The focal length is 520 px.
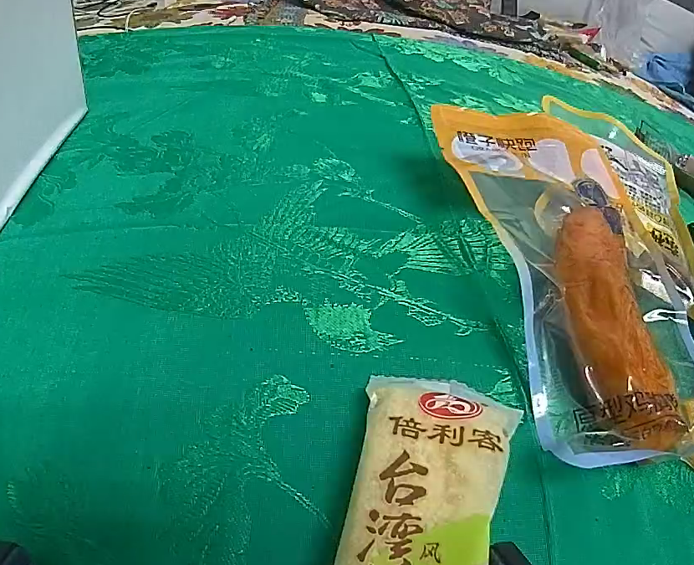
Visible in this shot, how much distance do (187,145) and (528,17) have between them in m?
1.03

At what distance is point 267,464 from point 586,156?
0.20 meters

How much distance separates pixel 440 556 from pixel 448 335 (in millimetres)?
78

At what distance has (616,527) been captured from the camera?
0.386 feet

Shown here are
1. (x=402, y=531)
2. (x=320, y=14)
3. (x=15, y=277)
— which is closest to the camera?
(x=402, y=531)

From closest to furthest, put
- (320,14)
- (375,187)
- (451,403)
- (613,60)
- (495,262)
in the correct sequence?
1. (451,403)
2. (495,262)
3. (375,187)
4. (320,14)
5. (613,60)

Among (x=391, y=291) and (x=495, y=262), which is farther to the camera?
(x=495, y=262)

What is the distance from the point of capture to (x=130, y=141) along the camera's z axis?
0.24 meters

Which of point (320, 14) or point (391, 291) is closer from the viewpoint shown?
point (391, 291)

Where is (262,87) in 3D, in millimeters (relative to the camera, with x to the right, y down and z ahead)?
(-48, -126, 310)

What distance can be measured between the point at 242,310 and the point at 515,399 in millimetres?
87

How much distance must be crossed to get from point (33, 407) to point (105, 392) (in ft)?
0.07

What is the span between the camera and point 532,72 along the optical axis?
0.46 meters

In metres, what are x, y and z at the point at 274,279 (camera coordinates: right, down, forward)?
(-0.024, -0.001, 0.169)

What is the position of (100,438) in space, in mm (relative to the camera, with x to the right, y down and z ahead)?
(-63, 38, 116)

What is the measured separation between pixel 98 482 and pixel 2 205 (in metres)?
0.14

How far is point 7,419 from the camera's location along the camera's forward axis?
0.376ft

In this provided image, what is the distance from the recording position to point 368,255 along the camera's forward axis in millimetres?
186

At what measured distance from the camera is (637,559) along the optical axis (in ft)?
0.36

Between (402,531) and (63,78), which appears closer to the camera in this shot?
(402,531)

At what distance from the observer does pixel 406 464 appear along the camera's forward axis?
0.11 metres

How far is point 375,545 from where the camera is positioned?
97 mm

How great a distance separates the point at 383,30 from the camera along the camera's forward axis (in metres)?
0.77
